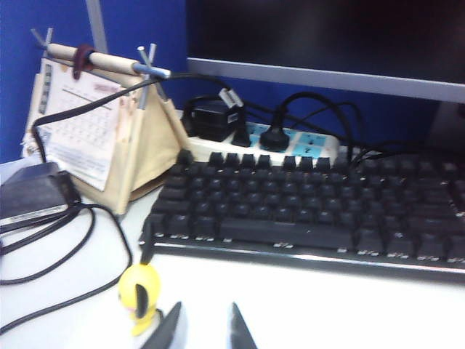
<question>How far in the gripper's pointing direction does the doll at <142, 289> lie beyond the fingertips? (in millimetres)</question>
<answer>85mm</answer>
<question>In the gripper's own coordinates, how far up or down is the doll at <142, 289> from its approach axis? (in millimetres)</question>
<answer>down by 87mm</answer>
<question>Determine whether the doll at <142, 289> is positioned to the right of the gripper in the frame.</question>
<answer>no</answer>
